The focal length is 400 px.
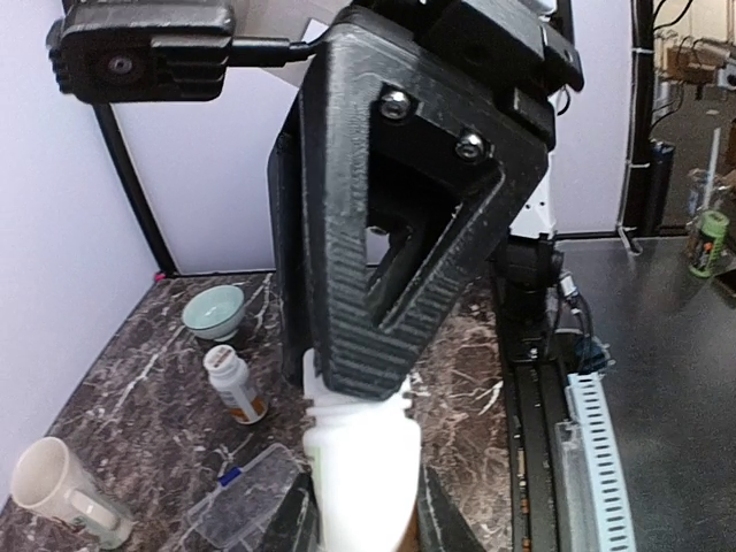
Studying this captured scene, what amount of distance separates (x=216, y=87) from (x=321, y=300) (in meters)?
0.070

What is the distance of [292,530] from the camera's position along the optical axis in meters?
0.065

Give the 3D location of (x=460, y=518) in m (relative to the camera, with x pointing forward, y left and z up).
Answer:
(0.067, -0.021, -0.048)

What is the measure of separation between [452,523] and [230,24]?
12.3 cm

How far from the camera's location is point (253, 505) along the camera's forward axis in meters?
0.382

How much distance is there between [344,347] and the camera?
0.234 ft

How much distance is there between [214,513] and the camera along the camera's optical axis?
1.236ft

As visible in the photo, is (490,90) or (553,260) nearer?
(490,90)

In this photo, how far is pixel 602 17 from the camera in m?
0.446

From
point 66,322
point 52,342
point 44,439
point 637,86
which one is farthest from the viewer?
point 66,322

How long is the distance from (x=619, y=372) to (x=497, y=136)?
0.483 metres

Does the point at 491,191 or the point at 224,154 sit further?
the point at 224,154

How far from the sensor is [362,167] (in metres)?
0.073

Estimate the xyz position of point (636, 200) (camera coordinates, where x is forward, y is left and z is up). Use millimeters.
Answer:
(605, -523, 144)

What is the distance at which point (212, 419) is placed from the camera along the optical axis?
1.616 feet

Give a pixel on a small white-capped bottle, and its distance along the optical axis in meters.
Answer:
(234, 385), 0.435 meters

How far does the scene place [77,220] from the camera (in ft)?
2.078

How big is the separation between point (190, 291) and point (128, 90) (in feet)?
2.419
